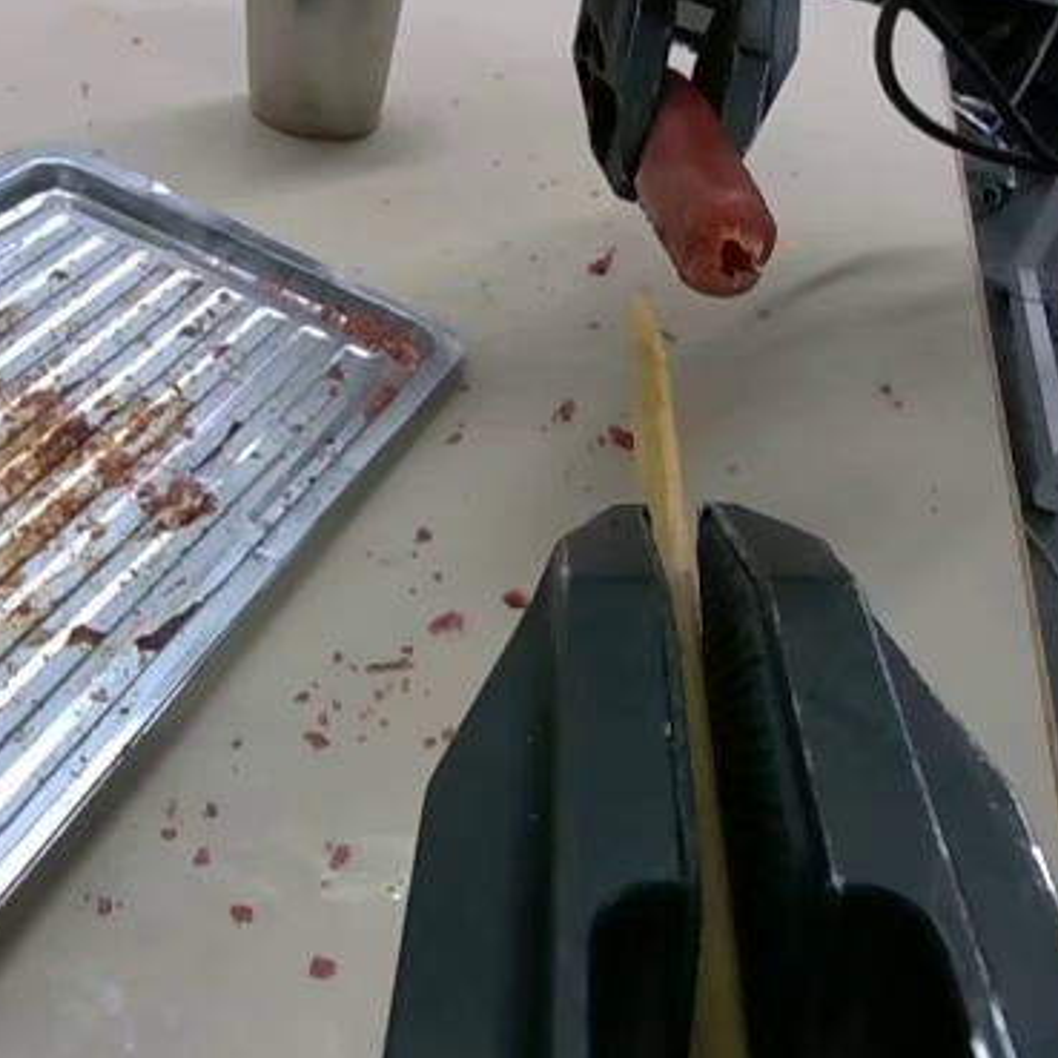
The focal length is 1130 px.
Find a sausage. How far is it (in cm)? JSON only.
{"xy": [701, 199], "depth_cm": 16.6}
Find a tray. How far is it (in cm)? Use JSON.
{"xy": [12, 440], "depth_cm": 24.6}
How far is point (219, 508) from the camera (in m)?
0.242
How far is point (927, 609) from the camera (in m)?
0.267
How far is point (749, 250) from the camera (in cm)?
16.2
